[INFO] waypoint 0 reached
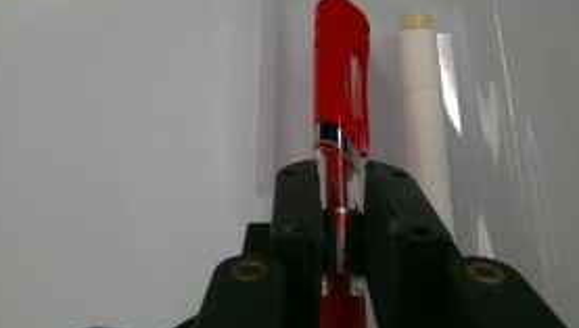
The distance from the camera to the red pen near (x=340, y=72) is ten centimetres.
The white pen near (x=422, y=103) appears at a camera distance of thirteen centimetres.
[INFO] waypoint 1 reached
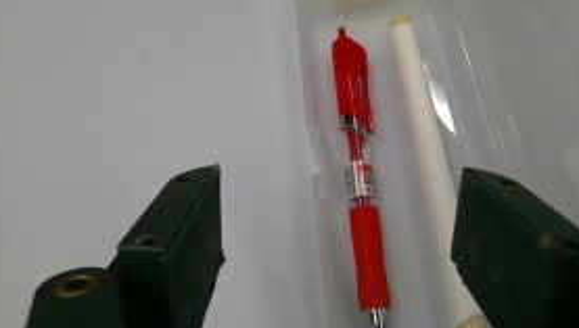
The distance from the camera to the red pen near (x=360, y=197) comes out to eighteen centimetres.
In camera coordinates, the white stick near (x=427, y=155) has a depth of eighteen centimetres.
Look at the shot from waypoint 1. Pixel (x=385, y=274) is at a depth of seventeen centimetres.
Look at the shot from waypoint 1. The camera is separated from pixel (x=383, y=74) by twenty-two centimetres.
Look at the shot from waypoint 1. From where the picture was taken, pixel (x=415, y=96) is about twenty centimetres away.
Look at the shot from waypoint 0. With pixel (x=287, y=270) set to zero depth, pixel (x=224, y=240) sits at seven centimetres.
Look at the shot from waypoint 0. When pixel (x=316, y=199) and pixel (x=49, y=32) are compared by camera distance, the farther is pixel (x=49, y=32).
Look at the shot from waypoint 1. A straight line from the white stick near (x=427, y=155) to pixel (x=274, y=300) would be eight centimetres long.
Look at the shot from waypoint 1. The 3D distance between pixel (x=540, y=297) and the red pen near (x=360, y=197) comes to eleven centimetres.
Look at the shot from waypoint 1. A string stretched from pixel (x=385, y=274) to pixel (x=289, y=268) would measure four centimetres.
